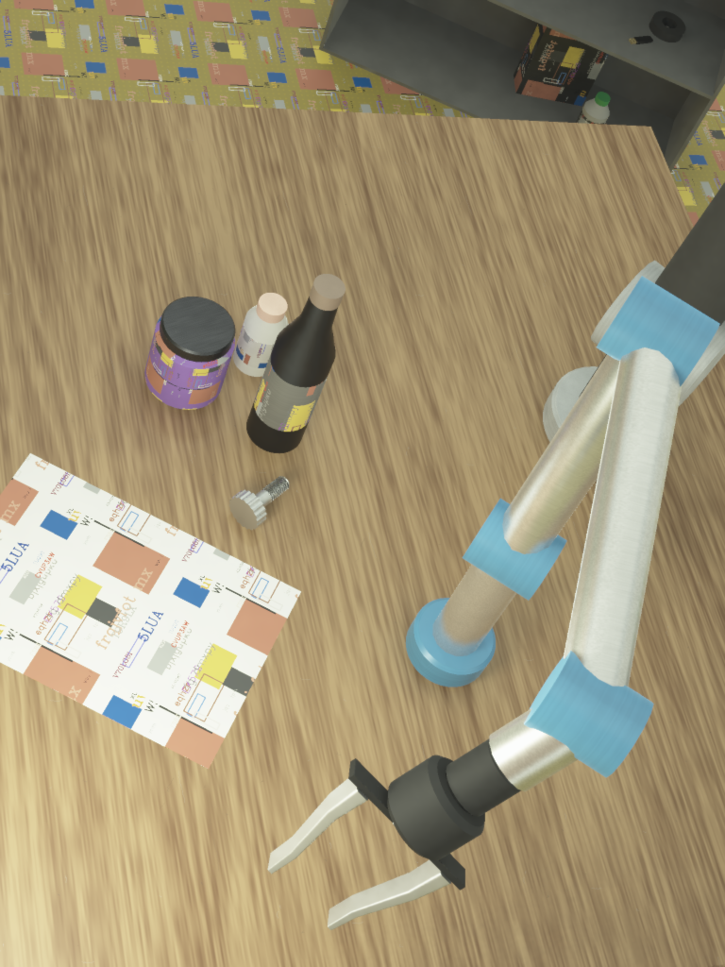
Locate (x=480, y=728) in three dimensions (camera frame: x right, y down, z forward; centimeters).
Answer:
(11.2, 23.4, 143.9)

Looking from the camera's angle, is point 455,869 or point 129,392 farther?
point 129,392

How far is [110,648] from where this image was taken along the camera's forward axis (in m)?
1.381

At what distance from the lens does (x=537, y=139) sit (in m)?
1.934

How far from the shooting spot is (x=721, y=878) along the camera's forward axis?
1421mm

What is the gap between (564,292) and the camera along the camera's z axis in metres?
1.794

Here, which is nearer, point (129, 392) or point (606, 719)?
point (606, 719)

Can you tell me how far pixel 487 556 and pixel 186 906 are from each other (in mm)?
390

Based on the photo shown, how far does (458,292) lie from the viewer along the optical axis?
5.732 ft

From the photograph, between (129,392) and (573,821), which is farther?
(129,392)

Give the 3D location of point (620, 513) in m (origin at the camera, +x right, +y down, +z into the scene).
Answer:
(0.186, 0.021, 1.084)

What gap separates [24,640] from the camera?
136.2cm

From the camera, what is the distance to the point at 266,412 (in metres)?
1.505

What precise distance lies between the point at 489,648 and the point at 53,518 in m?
0.436

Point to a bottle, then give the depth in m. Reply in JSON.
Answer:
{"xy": [296, 371], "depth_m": 1.441}

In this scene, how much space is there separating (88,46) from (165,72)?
159 mm

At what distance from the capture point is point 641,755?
1471 mm

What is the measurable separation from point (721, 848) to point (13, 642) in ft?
2.274
